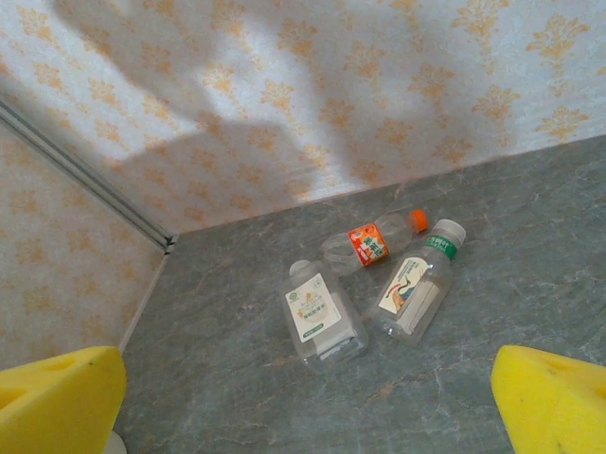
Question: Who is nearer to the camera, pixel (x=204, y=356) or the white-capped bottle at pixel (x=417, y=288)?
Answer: the white-capped bottle at pixel (x=417, y=288)

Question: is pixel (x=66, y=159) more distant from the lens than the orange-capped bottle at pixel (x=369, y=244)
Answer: yep

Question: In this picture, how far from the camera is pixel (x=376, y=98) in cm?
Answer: 53 cm

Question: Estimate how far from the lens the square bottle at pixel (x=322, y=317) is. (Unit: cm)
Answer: 48 cm

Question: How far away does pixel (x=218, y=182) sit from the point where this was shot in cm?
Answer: 75 cm

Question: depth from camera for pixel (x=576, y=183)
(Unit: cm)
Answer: 47 cm

